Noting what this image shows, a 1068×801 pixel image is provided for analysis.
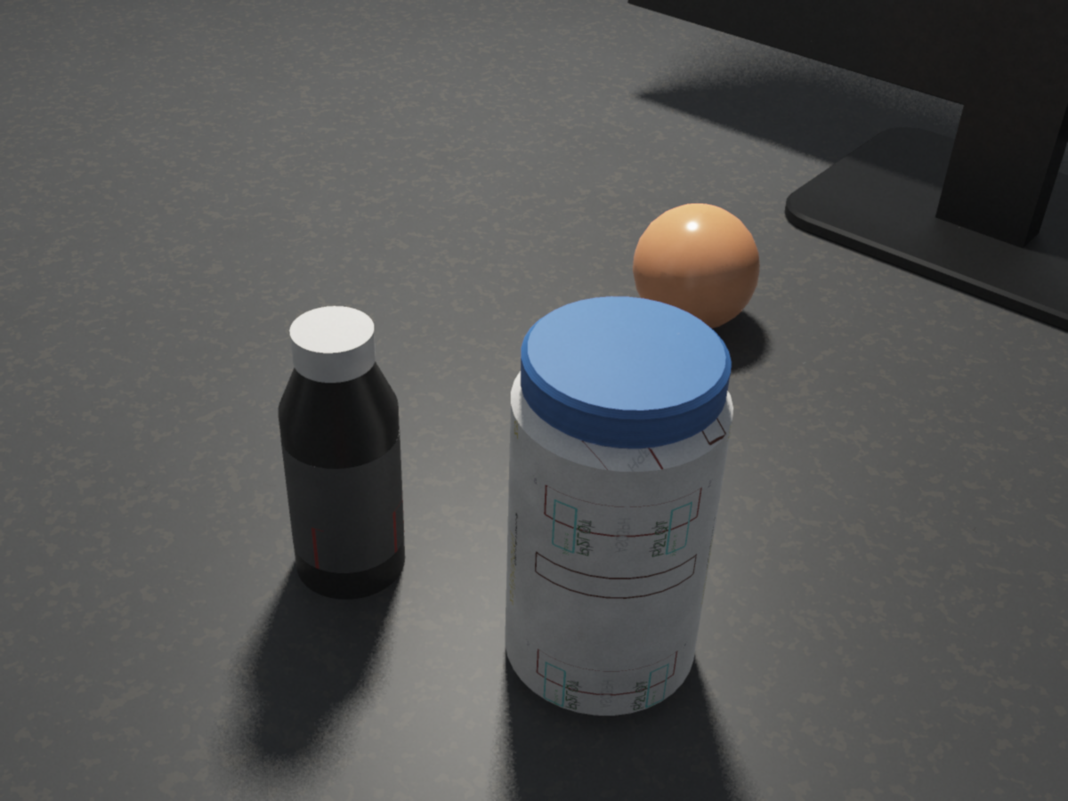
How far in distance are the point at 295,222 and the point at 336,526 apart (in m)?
0.316

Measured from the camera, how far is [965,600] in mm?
507

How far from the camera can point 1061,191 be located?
78.1cm

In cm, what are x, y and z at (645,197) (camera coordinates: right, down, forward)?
(7.0, -12.8, 77.9)

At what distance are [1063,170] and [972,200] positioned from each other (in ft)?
0.470

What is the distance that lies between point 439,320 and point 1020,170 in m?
0.341

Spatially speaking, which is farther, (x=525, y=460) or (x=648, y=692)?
(x=648, y=692)

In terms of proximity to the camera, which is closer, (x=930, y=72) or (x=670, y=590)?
(x=670, y=590)

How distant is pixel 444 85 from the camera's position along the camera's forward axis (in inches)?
35.77

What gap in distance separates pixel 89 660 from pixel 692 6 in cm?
57.5

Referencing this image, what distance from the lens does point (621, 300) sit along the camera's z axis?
0.418 m

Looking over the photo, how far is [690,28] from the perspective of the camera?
101.7cm

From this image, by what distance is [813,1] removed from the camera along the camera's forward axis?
2.509ft

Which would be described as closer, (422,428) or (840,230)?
(422,428)

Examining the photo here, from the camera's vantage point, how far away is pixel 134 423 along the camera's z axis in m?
0.583

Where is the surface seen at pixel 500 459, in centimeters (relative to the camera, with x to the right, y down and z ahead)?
(-1.5, 2.7, 57.0)

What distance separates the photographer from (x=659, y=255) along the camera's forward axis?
0.624 meters
